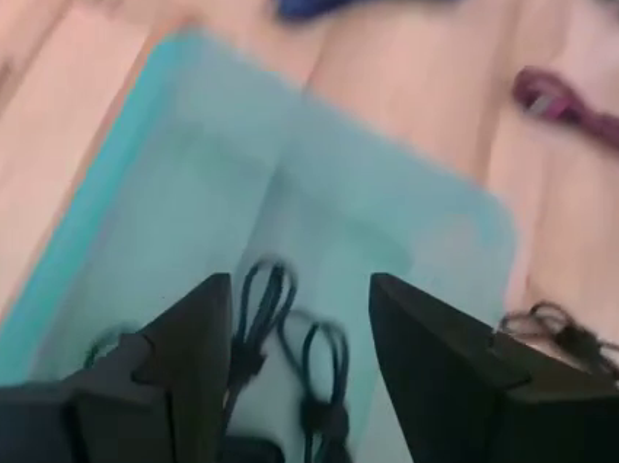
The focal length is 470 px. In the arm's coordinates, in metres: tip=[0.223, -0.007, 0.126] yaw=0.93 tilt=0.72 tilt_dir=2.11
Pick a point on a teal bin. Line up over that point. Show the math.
Teal bin: pixel (239, 175)
Spot straight below the gripper: (195, 333)
Offset right in the picture ≈ 0.019 m
Offset up in the picture ≈ 0.084 m
Picture right, in the arm's axes = (cos(yaw), sin(yaw)) = (cos(0.93), sin(0.93)) = (0.598, 0.802)
Picture up, in the arm's axes = (-sin(yaw), cos(yaw)) = (-0.802, 0.598)
Move = offset right * picture right + offset up * picture up = 0.019 * (0.598, 0.802) + 0.084 * (-0.802, 0.598) = (-0.056, 0.065) m
Goal = tip + move = (0.223, -0.007) + (-0.056, 0.065) = (0.167, 0.058) m
Distance to move = sqrt((-0.056)^2 + 0.065^2) = 0.086 m
Already lined up (within 0.02 m)? 0.086 >= 0.02, so no
